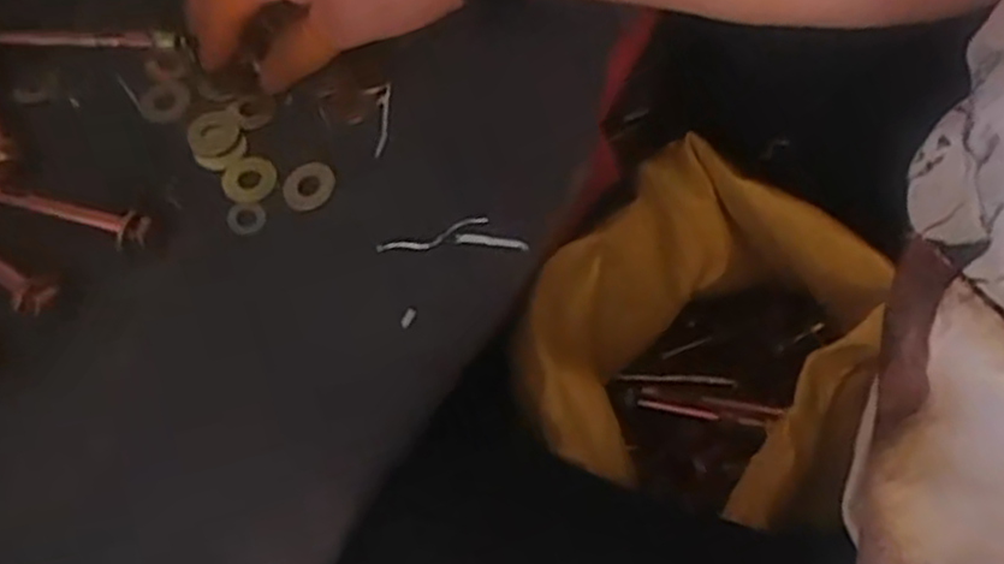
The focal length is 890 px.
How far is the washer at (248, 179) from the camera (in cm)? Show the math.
Endpoints: (220, 178), (277, 178)
True size: about 2.6 cm
Size in the image = 277 - 220 = 57 px
Depth = focal length * true size / size in the image = 890 * 2.6 / 57 = 40.6 cm
